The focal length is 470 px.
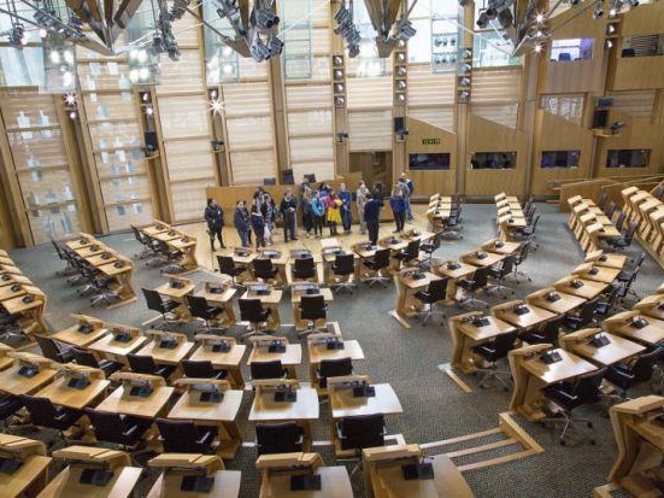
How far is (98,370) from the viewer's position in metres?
6.55

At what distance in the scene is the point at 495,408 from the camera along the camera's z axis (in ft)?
22.4

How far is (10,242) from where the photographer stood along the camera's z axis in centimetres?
1607

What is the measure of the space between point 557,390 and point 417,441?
1.94 meters

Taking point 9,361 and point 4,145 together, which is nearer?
point 9,361

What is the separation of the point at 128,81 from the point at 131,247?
19.9 feet

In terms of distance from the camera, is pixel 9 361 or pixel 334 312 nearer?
pixel 9 361

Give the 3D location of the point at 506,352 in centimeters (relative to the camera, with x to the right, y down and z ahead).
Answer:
(268, 159, 720)

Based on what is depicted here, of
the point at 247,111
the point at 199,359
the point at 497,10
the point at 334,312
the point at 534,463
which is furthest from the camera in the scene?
the point at 247,111

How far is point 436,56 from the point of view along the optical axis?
688 inches

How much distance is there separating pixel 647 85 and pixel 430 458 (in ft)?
61.2

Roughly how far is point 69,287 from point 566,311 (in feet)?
39.1

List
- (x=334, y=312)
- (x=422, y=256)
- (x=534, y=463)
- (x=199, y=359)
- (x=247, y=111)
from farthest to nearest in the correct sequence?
(x=247, y=111), (x=422, y=256), (x=334, y=312), (x=199, y=359), (x=534, y=463)

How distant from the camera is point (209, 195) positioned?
56.2ft

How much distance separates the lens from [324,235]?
15.9 metres

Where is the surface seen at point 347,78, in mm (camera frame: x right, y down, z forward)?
(637, -6915, 19081)

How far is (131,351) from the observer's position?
24.4ft

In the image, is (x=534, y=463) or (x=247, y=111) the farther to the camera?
(x=247, y=111)

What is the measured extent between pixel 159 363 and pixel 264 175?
40.8ft

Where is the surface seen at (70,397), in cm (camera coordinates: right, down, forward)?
(-343, 195, 614)

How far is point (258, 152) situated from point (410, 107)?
657 centimetres

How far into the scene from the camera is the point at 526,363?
20.9ft

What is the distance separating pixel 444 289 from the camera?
9243mm
